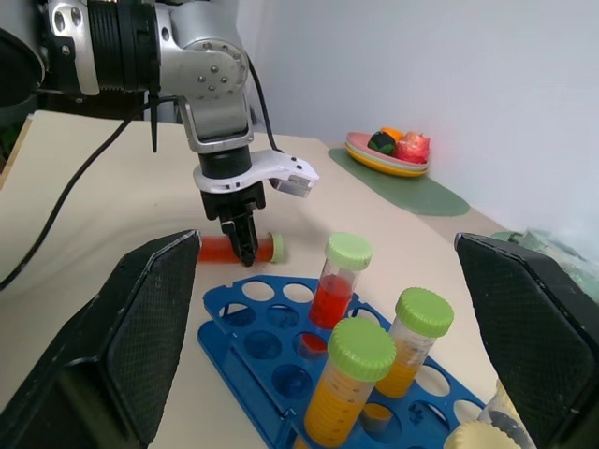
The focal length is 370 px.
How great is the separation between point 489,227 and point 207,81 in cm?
59.2

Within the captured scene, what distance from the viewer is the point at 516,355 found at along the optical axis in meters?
0.07

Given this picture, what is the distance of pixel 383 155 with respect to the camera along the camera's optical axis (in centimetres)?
75.4

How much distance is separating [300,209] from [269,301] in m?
0.27

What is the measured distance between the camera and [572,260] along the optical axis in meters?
0.47

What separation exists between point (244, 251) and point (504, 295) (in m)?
0.33

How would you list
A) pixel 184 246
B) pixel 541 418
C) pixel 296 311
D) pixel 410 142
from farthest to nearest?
pixel 410 142
pixel 296 311
pixel 184 246
pixel 541 418

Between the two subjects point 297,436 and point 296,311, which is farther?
point 296,311

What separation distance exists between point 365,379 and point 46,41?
0.27 meters

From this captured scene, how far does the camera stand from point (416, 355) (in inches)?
9.20

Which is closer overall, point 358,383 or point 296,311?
point 358,383

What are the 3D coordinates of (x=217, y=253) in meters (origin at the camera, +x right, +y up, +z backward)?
(-0.082, -0.030, -0.392)

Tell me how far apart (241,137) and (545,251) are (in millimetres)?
415

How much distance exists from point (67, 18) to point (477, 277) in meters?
0.27

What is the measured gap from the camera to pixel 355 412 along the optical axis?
0.655ft

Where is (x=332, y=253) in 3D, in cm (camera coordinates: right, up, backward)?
(2.7, -2.1, -26.5)

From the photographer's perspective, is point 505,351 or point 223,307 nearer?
point 505,351

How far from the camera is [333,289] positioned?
0.28 m

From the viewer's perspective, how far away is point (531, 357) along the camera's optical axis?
7.0cm

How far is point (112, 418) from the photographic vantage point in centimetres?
6.0

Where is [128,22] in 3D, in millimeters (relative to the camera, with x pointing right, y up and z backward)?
(-108, 131, -237)

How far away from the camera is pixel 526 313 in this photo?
0.07m

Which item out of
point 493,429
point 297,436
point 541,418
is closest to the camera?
point 541,418
